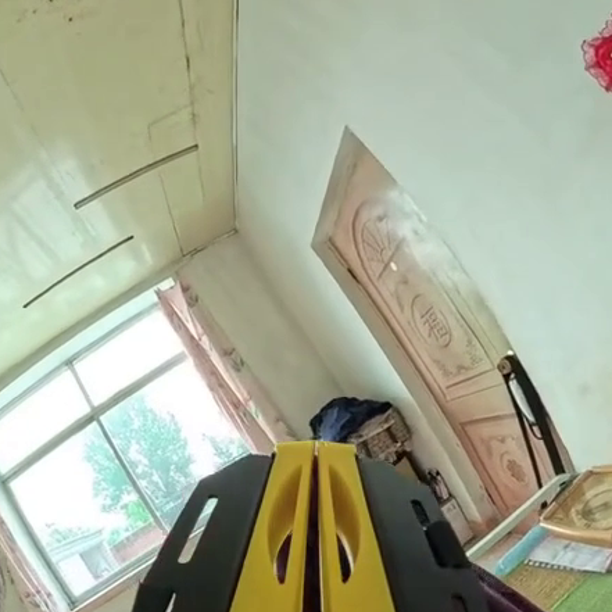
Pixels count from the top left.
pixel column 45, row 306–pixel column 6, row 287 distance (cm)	54
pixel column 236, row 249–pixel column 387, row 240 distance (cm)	213
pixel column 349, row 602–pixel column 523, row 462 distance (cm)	206
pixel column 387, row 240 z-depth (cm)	207
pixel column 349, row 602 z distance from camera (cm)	6
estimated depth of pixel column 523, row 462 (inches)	66
